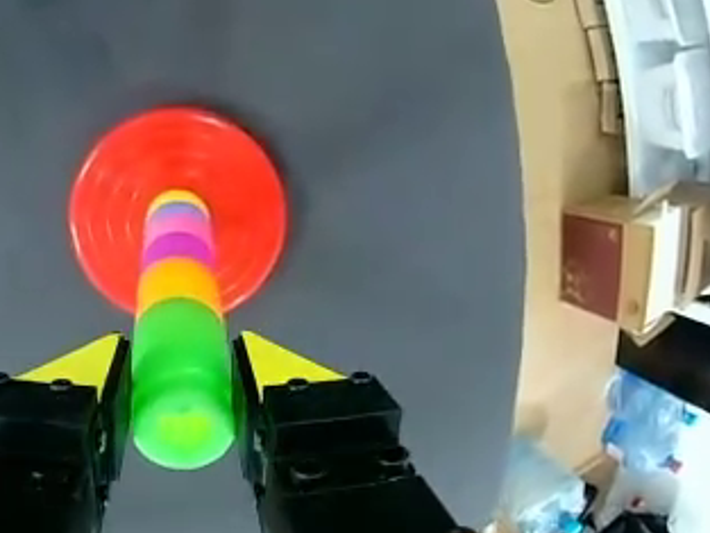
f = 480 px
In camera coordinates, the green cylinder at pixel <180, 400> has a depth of 10.3 cm.
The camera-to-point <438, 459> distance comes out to 53.2 cm.
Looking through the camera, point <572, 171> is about 145.2 cm away.
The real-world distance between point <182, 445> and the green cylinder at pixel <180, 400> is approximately 1.3 cm.
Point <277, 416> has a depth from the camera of 8.7 cm.
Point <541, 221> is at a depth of 144.5 cm.
